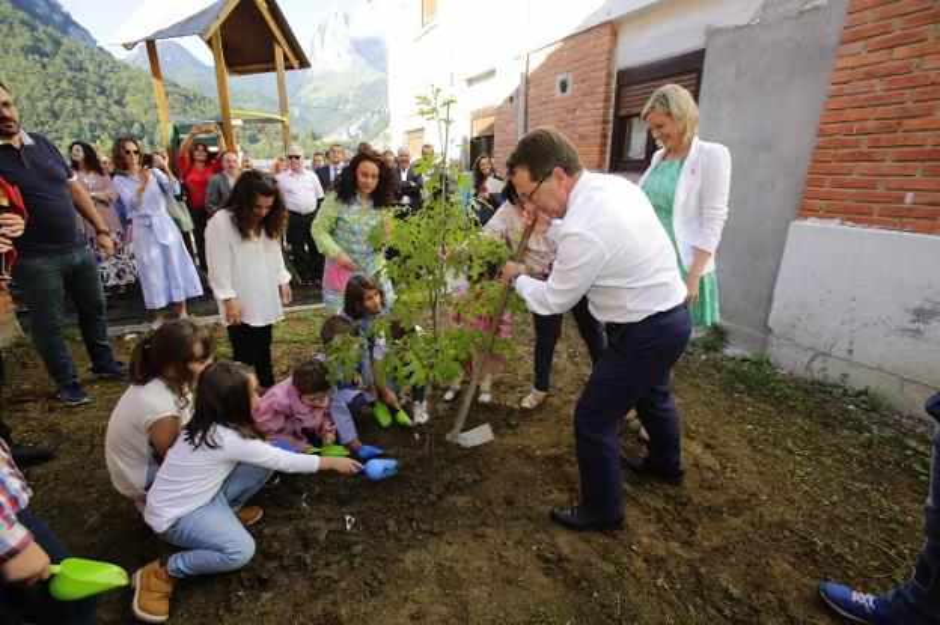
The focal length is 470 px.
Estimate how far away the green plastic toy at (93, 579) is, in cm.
130.2
